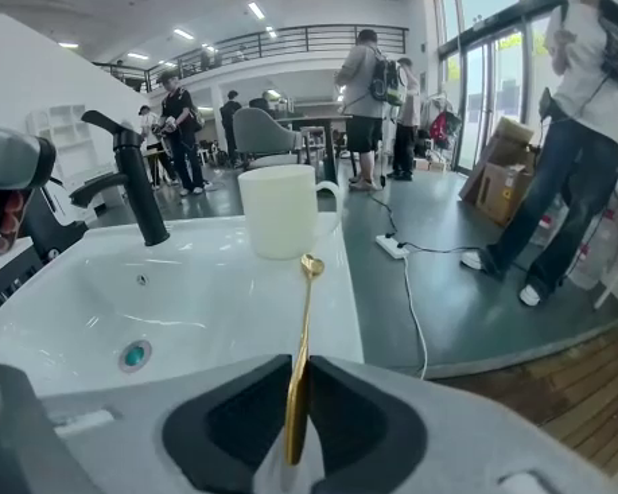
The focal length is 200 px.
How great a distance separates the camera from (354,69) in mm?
1526

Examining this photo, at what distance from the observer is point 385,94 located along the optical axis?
5.218 feet

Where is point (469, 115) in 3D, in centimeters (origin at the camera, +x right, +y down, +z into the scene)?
(286.3, -238.0, 273.8)

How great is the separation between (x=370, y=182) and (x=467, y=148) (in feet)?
8.376

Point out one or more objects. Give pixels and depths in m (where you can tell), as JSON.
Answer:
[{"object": "round drain", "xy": [135, 351], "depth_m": 0.226}, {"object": "cable", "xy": [409, 294]}, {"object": "slim gold spoon", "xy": [304, 326]}, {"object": "cream cup", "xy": [278, 212], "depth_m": 0.188}, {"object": "white sink", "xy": [206, 300], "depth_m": 0.228}, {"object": "black faucet", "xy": [146, 191], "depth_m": 0.251}]

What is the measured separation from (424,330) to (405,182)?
242.0 cm

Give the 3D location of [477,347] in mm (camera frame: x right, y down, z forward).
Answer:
(602, 352, 554)

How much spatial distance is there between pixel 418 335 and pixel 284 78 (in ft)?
20.432

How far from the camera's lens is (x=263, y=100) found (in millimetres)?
2535

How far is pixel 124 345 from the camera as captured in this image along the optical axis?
23.0 cm

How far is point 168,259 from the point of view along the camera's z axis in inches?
10.22

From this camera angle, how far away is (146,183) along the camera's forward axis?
0.817 ft

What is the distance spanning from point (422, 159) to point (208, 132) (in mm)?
5374

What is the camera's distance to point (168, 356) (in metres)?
0.221

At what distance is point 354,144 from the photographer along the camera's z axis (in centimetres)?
196.2

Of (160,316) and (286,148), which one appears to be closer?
(160,316)

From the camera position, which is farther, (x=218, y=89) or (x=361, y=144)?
(x=218, y=89)
